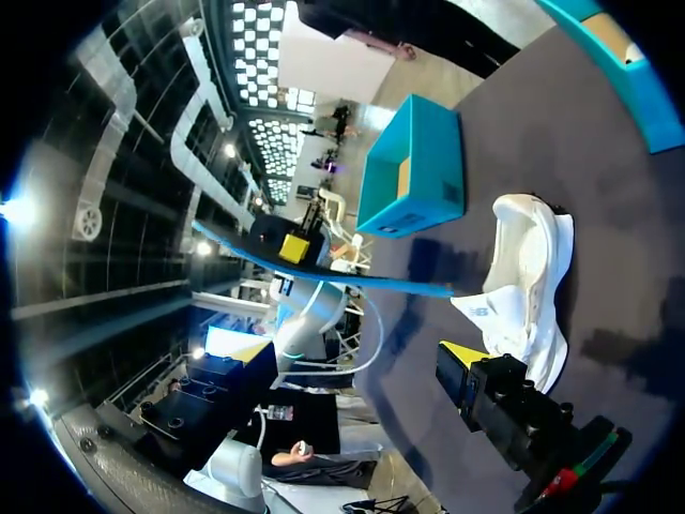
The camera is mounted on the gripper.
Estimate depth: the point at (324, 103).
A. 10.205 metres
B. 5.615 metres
B
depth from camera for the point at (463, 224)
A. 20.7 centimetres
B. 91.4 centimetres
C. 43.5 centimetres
C
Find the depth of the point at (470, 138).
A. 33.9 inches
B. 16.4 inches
B
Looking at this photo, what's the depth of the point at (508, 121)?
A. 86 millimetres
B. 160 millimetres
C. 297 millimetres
C
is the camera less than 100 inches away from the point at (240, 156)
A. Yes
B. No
B
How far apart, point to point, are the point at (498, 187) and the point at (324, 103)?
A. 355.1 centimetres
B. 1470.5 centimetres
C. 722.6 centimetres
C
